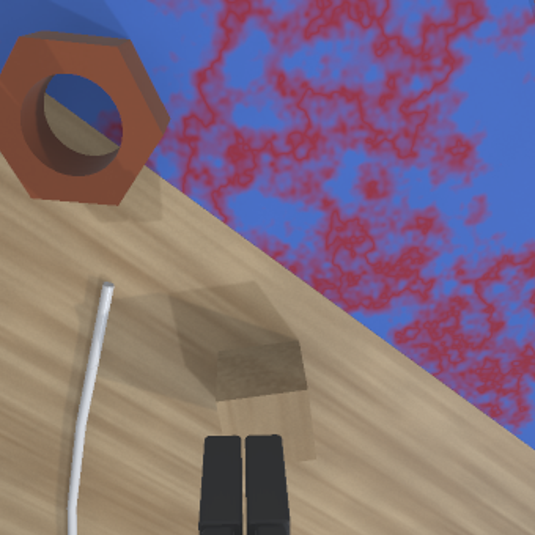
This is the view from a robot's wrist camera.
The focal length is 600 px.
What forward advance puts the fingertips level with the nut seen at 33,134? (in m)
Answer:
0.044
